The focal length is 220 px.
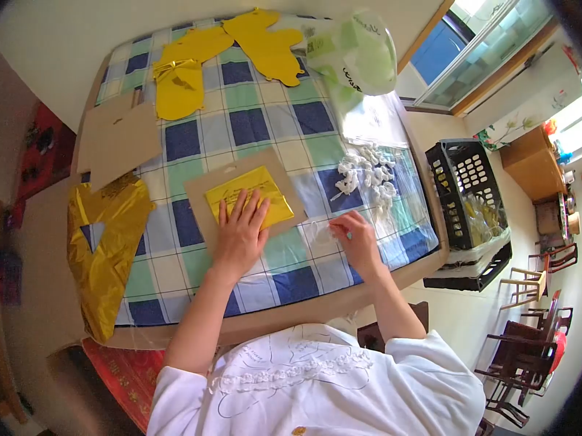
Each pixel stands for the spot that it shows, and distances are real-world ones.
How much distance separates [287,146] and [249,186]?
0.12 metres

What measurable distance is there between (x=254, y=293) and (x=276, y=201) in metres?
0.17

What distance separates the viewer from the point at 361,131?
48.6cm

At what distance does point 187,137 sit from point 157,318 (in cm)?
36.7

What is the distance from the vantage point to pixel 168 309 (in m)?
0.34

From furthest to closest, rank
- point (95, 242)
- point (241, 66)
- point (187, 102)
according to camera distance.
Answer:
point (241, 66)
point (187, 102)
point (95, 242)

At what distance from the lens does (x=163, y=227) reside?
367 millimetres

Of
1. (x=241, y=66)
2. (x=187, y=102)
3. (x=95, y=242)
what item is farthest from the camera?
(x=241, y=66)

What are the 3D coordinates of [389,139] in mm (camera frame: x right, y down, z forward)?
(257, -200, 511)

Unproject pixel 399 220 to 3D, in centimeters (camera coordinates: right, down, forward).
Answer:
(24.9, 0.6, 46.9)

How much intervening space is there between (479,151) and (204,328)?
0.97m

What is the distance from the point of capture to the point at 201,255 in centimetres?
37.4

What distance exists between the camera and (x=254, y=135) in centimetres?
43.7

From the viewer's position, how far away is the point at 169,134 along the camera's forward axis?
0.40 m

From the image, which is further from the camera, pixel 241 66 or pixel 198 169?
pixel 241 66

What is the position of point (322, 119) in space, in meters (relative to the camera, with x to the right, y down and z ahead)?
(0.074, -0.223, 0.471)

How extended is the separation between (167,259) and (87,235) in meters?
0.21

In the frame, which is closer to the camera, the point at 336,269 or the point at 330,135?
the point at 336,269

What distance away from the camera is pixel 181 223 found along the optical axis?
1.236 feet

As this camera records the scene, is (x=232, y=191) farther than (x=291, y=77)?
No

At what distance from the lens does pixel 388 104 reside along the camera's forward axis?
21.27 inches

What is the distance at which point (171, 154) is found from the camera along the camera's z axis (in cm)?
39.4

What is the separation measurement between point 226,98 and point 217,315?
449 millimetres
